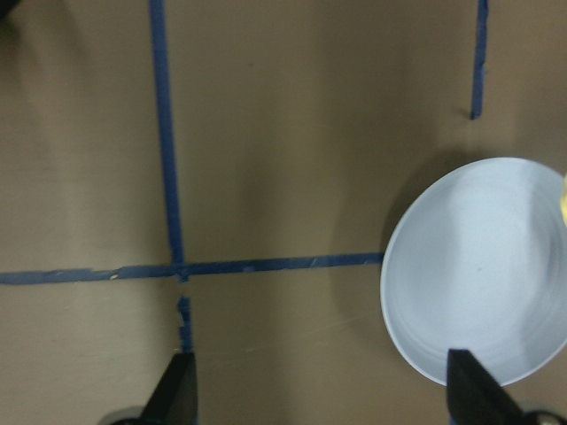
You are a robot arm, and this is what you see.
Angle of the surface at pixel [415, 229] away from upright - 69°
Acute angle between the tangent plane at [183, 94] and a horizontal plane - 0°
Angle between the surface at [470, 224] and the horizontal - 1°
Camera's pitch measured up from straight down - 15°
